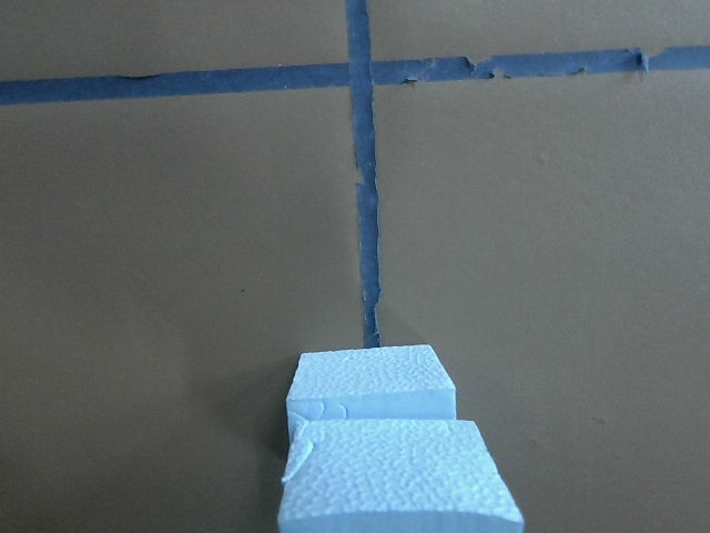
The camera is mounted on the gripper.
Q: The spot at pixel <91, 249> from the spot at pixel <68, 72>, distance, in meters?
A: 0.077 m.
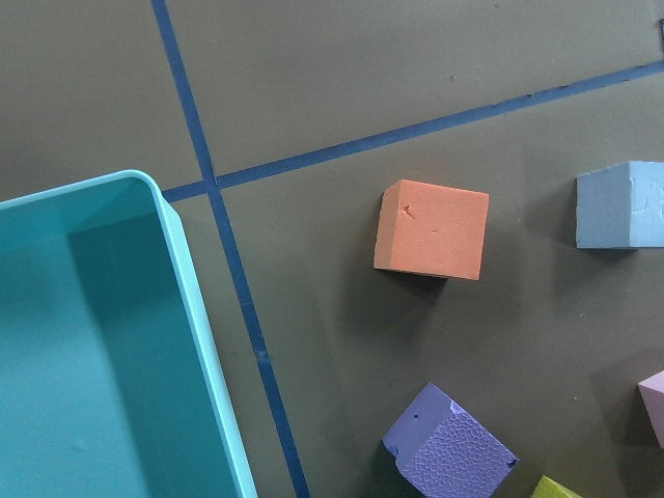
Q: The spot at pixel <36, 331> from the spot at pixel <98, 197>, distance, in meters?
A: 0.133 m.
